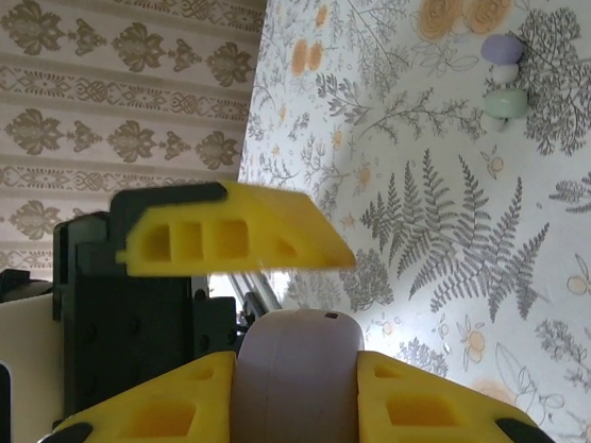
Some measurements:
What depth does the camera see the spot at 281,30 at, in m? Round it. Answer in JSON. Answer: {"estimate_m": 0.51}
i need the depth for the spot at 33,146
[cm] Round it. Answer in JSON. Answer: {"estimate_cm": 60}
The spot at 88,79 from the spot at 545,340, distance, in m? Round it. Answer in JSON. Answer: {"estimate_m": 0.63}
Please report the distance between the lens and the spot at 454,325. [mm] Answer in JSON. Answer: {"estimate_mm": 253}
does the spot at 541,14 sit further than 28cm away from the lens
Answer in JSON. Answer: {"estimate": false}
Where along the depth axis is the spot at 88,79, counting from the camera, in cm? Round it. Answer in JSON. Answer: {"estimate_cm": 59}
